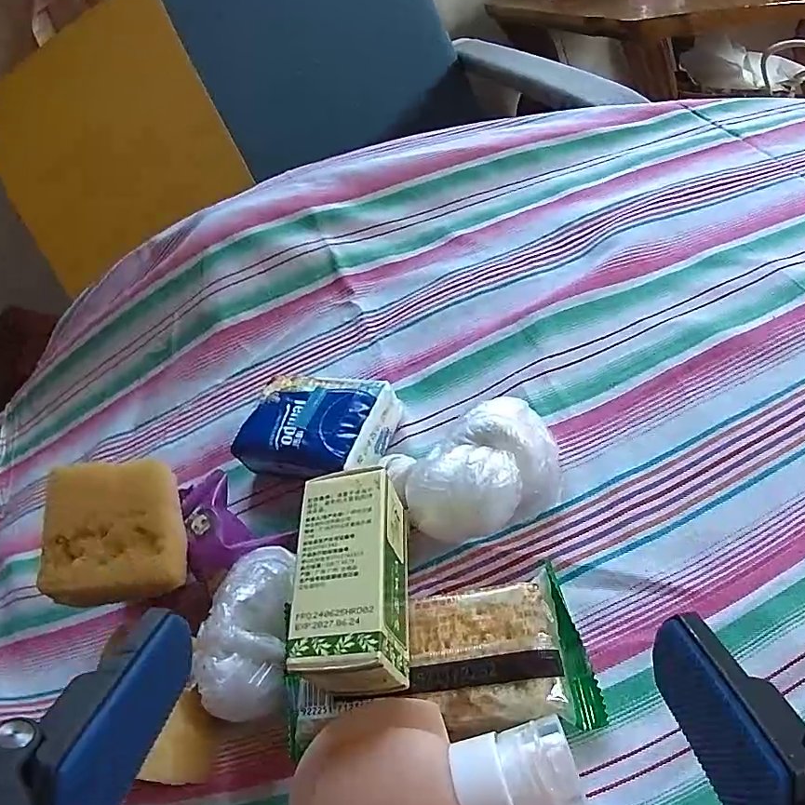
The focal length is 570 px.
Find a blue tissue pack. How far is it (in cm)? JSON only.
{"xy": [316, 425], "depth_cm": 26.9}
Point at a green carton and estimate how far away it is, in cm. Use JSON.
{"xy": [349, 579], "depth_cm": 17.4}
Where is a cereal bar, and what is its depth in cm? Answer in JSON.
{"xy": [490, 653], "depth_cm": 17.9}
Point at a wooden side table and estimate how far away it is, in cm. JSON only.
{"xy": [686, 6], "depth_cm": 58.8}
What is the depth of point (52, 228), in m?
0.759
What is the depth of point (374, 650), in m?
0.157
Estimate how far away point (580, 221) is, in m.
0.344
